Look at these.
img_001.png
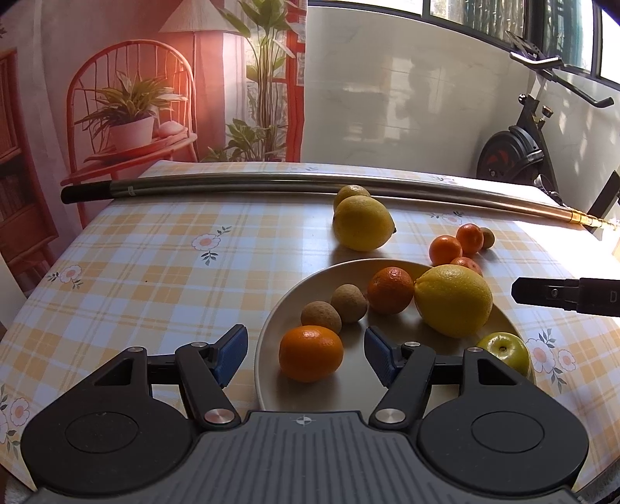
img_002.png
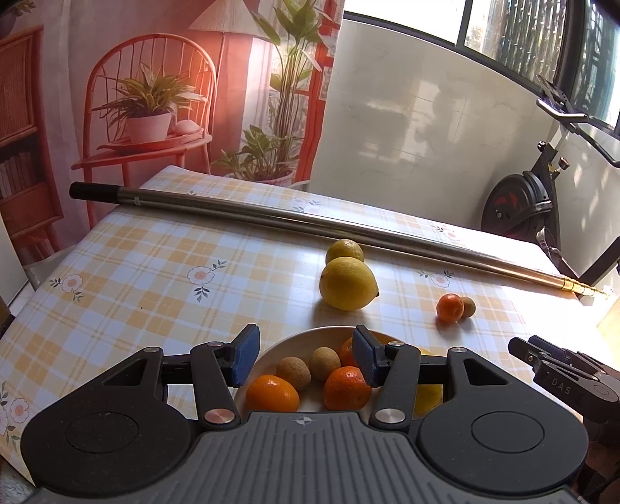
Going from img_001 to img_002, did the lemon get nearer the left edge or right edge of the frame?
left edge
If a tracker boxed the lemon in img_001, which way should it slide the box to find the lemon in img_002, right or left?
left
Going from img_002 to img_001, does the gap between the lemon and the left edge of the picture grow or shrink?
grow
